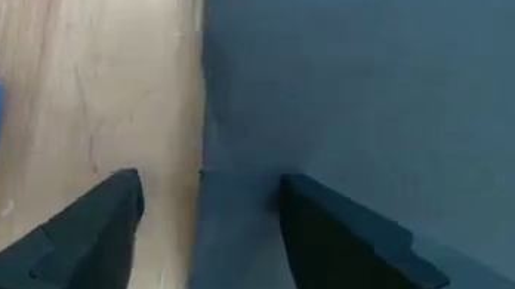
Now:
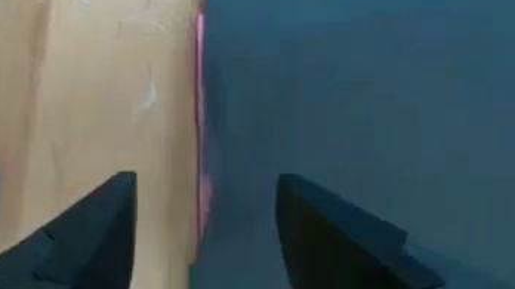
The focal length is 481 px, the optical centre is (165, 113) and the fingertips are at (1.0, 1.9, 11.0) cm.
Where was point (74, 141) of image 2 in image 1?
[100, 64]
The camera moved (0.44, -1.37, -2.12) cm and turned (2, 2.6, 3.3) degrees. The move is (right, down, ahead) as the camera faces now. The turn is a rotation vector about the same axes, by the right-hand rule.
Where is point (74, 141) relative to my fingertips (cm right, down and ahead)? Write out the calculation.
Match in image 1: (100, 64)
Lens distortion: small
With the camera's turn undone = (100, 64) rotated by (-2, -2.6, -3.3) degrees = (76, 85)
Shift in y = 85 - 141 = -56 px
Pixels from centre = 85 - 113 = -28 px
Depth = (focal length * move down - pixels from centre * move ahead) / shift = (481 * (-1.37) - (-28) * (-2.12)) / (-56) = (-658.97 - 59.36) / (-56) = -718.33 / (-56) = 12.8 cm
Right of the camera = (x - centre x) * depth / focal length = (74 - 165) * 12.8 / 481 = -2.4 cm
Down from the camera = (y - centre y) * depth / focal length = (141 - 113) * 12.8 / 481 = 0.7 cm
Offset = (right, down, depth) - fingertips = (-2.4, 0.7, 12.8) - (1.0, 1.9, 11.0) = (-3.4, -1.2, 1.8) cm
Is that point where the fingertips would close? no
